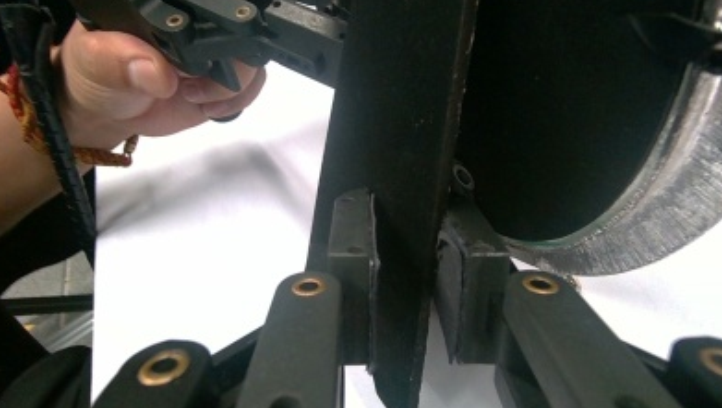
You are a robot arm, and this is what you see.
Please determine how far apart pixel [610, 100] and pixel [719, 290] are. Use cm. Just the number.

7.9

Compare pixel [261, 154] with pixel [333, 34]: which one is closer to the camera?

pixel [333, 34]

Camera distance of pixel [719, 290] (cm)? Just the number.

12.4

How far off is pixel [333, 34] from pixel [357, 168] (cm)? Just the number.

6.1

